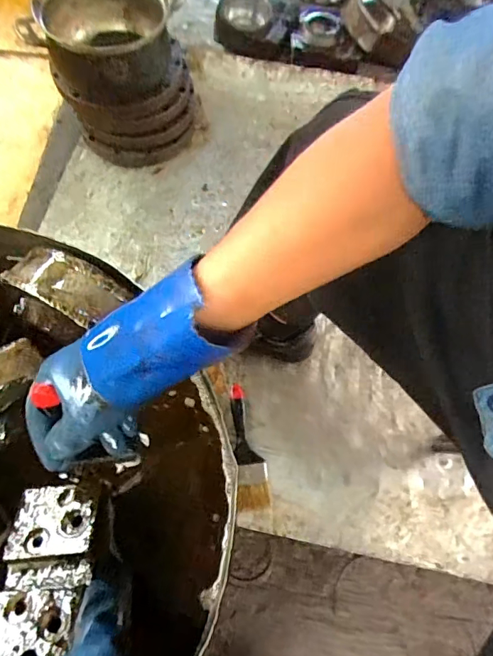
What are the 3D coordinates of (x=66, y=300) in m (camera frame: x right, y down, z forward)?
(-0.177, -0.027, 0.444)

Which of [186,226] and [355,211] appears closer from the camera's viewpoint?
[355,211]

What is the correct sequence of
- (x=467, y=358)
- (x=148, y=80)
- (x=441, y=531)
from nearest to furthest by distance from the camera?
(x=467, y=358) < (x=441, y=531) < (x=148, y=80)

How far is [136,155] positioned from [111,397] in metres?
0.844

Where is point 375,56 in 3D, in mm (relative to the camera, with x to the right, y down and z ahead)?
(351, -740, 1231)

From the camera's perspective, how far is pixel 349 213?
0.293 metres

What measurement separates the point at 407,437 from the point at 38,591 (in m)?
0.637

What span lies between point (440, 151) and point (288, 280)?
12.7cm

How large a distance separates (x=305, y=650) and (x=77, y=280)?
2.089ft

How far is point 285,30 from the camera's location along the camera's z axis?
1.303 meters

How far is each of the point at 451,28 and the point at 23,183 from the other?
107.1 cm

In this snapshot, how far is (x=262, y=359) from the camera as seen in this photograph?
838 mm

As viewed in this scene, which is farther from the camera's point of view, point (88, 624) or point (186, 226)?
point (186, 226)

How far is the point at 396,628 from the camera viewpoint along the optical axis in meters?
0.708

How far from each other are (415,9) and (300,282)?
1.611 metres

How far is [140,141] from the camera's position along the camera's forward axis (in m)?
0.995

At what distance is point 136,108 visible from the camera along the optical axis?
0.931 metres

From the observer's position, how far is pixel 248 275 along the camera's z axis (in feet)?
1.047

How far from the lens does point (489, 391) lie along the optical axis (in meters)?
0.396

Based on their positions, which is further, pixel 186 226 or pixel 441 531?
pixel 186 226

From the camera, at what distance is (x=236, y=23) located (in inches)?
52.47

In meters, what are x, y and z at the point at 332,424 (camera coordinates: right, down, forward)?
(0.152, 0.170, 0.809)

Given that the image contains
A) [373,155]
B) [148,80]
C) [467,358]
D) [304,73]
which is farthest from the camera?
[304,73]
